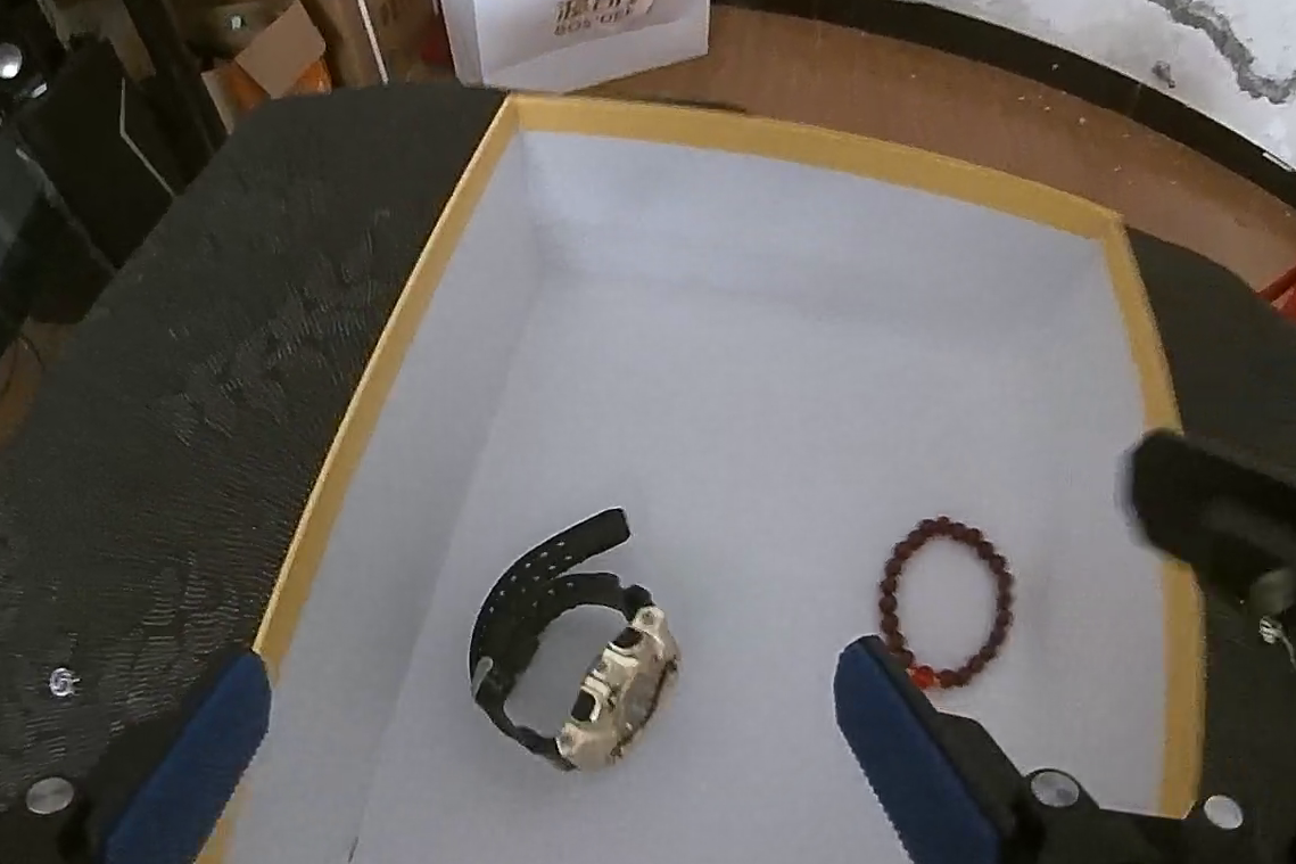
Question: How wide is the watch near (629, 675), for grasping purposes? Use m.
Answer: Probably around 0.067 metres.

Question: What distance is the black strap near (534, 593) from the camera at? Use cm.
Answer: Maybe 23.1 centimetres.

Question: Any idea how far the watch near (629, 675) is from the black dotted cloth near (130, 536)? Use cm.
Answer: Around 24.0 centimetres, point to point.

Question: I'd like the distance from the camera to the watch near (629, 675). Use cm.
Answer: Depth: 19.8 centimetres.

